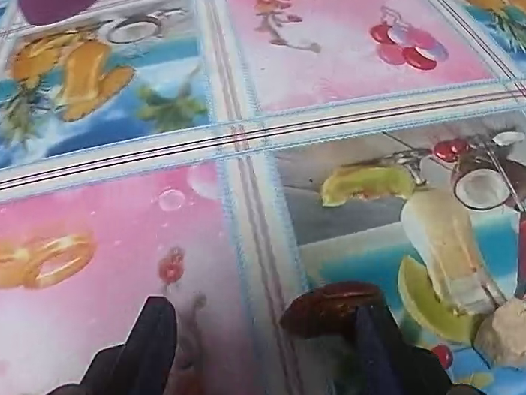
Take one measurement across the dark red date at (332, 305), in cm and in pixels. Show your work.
Real size ≈ 1.6 cm
Edge pixels: (332, 283), (332, 336)
Apparent size = 336 − 283 = 53 px
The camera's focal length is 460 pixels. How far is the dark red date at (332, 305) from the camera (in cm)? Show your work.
Depth = focal length × real size ÷ apparent size = 460 × 1.6 ÷ 53 = 13.9 cm
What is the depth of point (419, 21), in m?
0.25
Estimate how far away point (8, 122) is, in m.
0.21
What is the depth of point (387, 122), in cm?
19.5
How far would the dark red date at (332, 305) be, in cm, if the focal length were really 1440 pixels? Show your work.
Depth = focal length × real size ÷ apparent size = 1440 × 1.6 ÷ 53 = 43.5 cm
